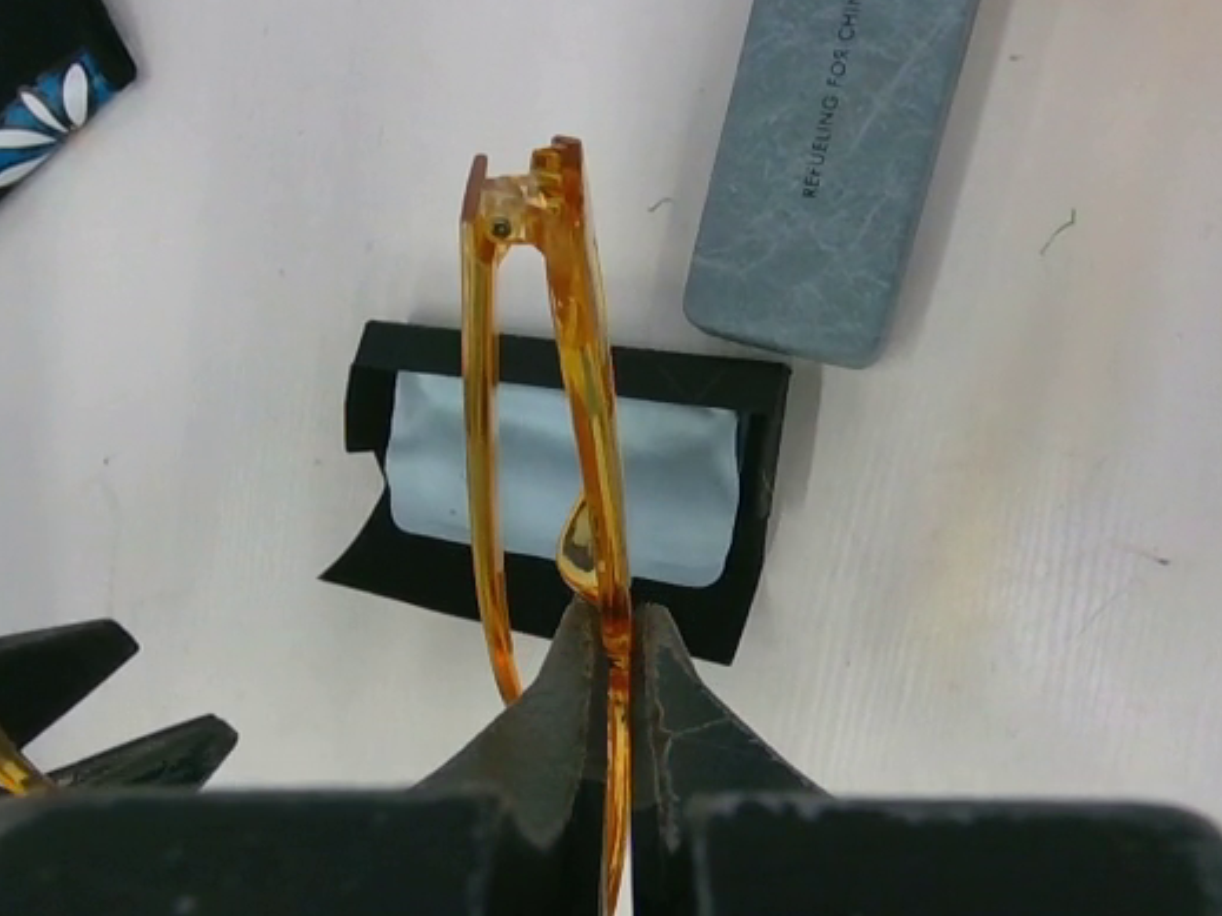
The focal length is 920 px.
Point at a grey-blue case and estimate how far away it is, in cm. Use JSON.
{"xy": [858, 34], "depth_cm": 27.9}
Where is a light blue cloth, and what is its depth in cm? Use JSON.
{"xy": [679, 450], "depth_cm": 33.3}
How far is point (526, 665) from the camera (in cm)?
36.6
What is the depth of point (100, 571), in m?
0.429
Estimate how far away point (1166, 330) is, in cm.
29.0
